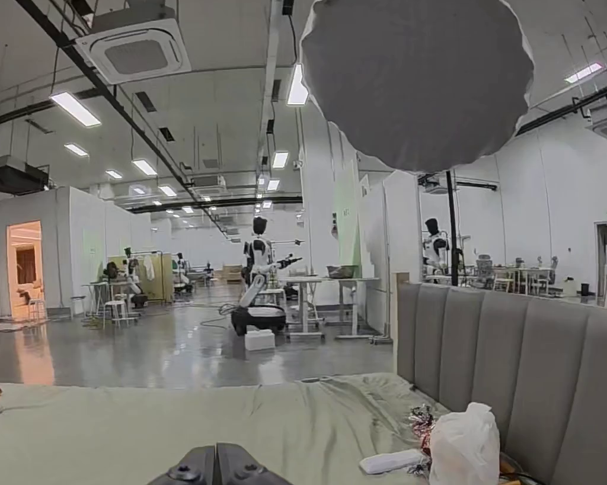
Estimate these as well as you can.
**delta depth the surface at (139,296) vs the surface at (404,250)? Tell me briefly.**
About 3.57 m.

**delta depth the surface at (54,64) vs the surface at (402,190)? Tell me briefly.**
About 1.59 m.

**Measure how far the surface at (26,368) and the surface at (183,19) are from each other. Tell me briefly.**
5.89 m

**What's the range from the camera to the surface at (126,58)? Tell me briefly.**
3.05 m or so.

